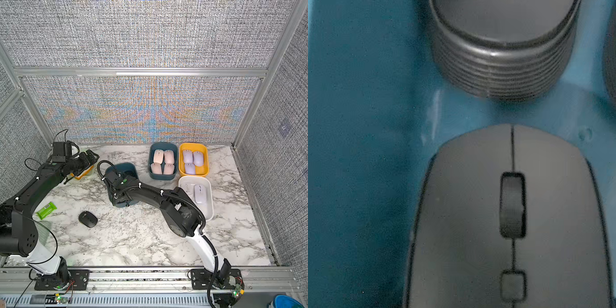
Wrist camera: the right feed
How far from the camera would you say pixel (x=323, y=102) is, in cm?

7.8cm

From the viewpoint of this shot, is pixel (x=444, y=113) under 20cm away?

yes

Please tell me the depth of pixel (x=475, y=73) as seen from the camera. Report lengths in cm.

10.8cm

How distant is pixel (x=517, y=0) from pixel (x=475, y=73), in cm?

2.7cm

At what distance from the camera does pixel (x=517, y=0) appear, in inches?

3.8in

